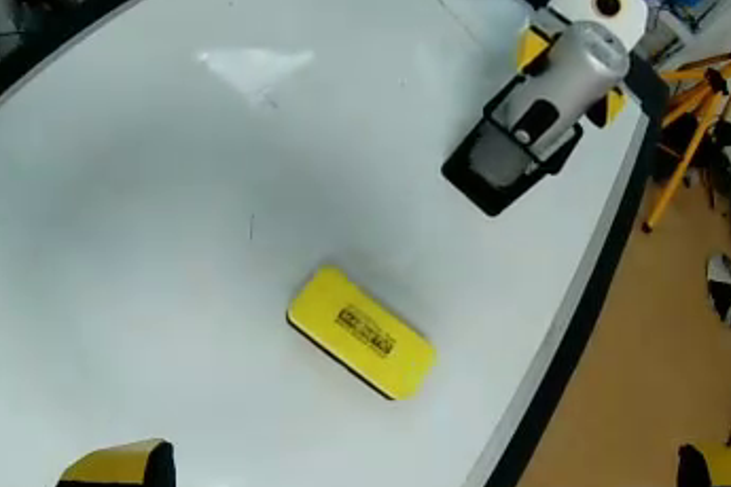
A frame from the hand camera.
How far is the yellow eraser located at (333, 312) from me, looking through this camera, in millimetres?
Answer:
Somewhere near 313 mm.
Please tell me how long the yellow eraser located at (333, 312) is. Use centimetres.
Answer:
I make the yellow eraser located at (333, 312) about 11.1 cm.
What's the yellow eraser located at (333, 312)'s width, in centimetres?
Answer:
About 5.1 cm, judging by the image.
